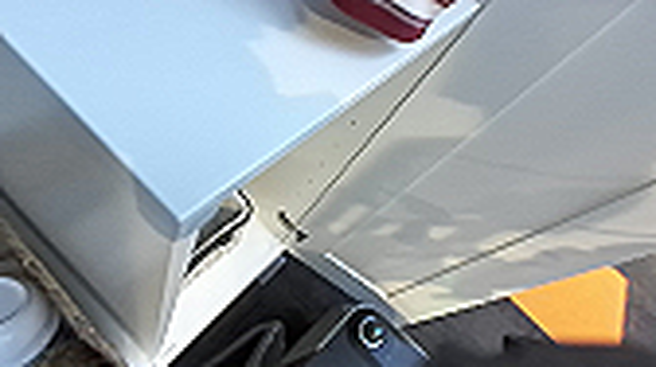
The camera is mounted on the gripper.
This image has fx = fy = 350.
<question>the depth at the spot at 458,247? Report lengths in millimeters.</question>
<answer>I'd say 632 millimeters.</answer>
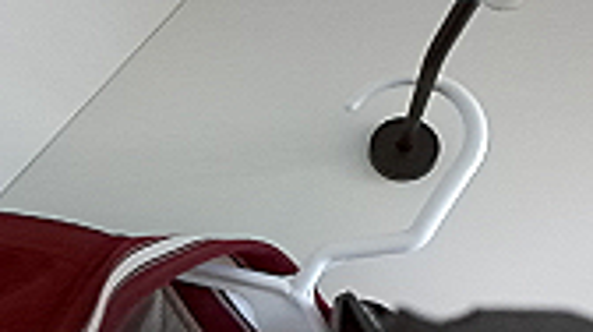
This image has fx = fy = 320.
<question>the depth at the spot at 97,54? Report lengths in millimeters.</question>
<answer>I'd say 297 millimeters.</answer>
